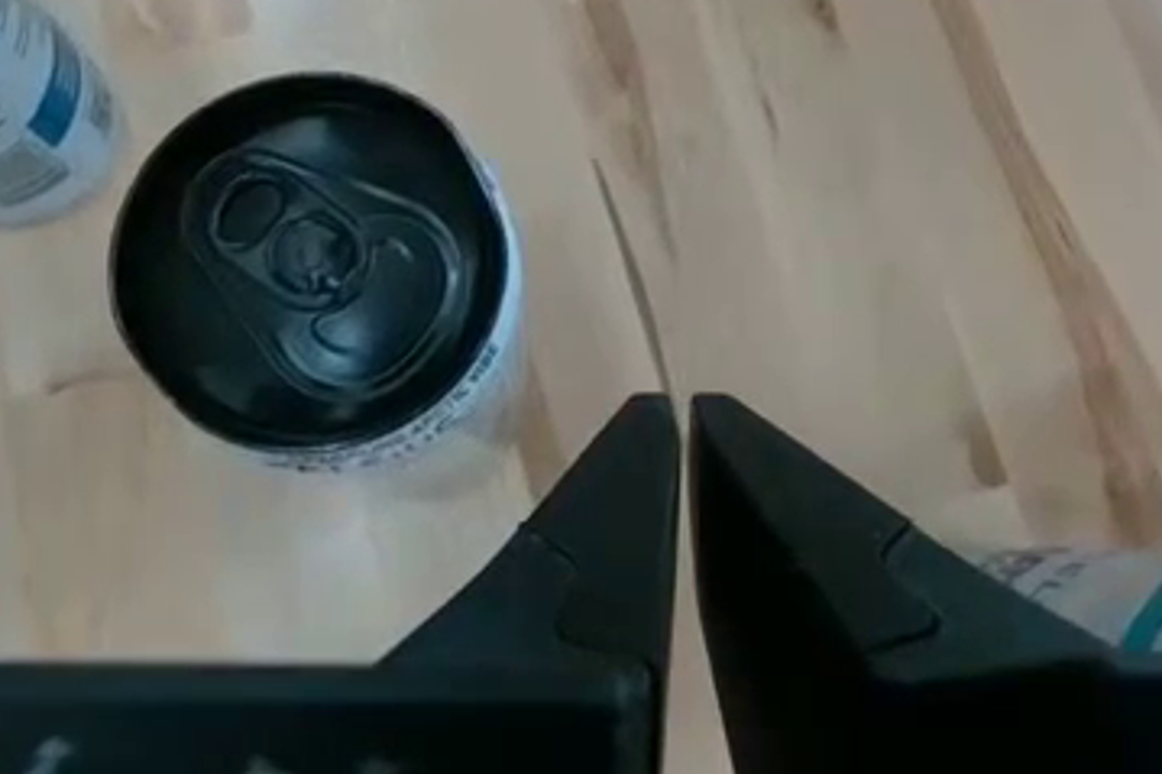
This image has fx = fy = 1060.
Measured across, the black-topped can at pixel (315, 254) comes to 56 mm.
